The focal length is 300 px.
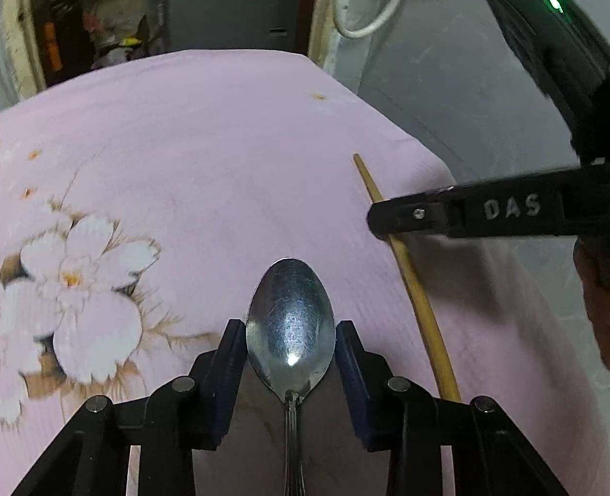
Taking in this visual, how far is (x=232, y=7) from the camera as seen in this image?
2.326ft

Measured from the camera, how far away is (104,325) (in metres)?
0.112

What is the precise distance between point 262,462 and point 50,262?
0.152 meters

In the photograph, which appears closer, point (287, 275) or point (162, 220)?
point (287, 275)

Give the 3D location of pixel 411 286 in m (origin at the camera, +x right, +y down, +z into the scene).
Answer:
(0.056, 0.020, 0.150)

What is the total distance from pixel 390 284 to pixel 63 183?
223 millimetres

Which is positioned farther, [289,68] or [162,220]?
[289,68]

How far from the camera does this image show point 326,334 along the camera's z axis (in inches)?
4.52

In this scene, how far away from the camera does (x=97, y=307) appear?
116 mm

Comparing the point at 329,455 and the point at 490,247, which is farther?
the point at 490,247

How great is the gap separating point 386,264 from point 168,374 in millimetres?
123

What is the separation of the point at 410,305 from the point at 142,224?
151 mm

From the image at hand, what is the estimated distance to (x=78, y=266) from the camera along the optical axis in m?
0.126

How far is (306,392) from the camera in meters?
0.104

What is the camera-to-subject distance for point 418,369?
0.126 meters

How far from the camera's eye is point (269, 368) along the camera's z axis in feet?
0.349

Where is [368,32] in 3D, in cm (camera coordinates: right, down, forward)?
(15.2, -49.8, 54.3)

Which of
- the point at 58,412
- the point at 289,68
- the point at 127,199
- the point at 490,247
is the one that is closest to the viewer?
the point at 58,412

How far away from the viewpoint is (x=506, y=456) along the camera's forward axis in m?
0.045

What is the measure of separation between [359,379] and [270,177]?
0.452 ft

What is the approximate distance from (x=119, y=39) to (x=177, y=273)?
1852mm

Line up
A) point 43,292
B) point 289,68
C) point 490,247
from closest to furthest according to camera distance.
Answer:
point 43,292, point 490,247, point 289,68

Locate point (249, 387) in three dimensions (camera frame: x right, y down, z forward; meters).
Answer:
(-0.022, 0.057, 0.111)
